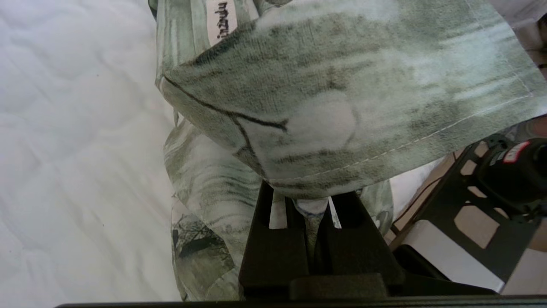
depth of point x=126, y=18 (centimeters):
29.9
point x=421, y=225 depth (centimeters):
44.2
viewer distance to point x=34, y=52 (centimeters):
27.6
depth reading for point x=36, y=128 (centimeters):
27.1
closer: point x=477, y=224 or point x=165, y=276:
point x=165, y=276
